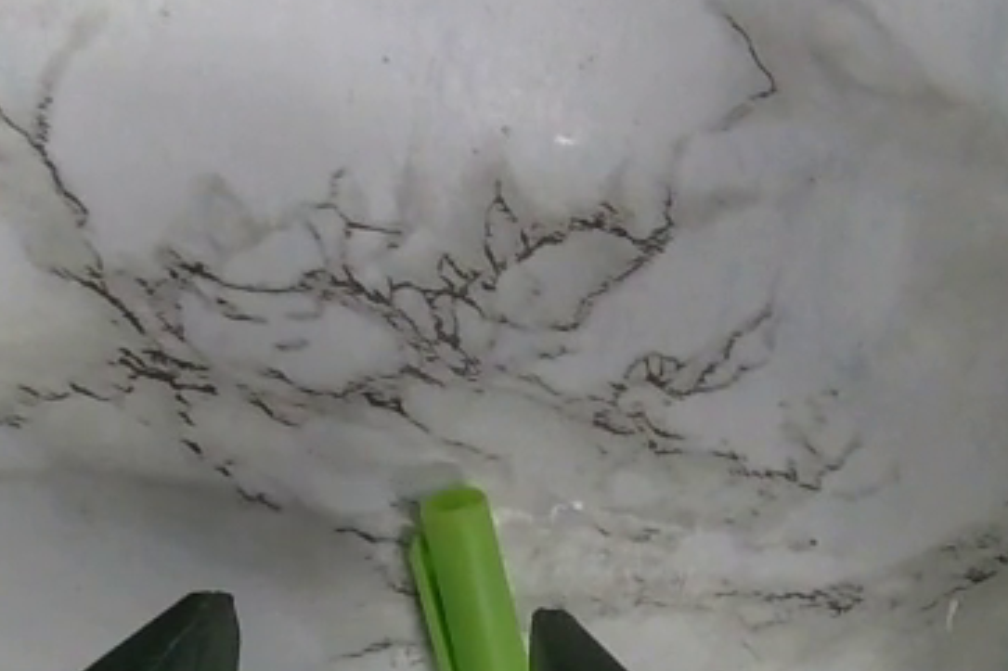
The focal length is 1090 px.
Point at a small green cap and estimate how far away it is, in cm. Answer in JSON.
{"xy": [469, 605], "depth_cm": 17.7}
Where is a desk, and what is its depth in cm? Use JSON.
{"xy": [355, 96], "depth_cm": 15.6}
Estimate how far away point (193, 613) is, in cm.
13.6
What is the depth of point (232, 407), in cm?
16.6
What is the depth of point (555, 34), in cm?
16.0
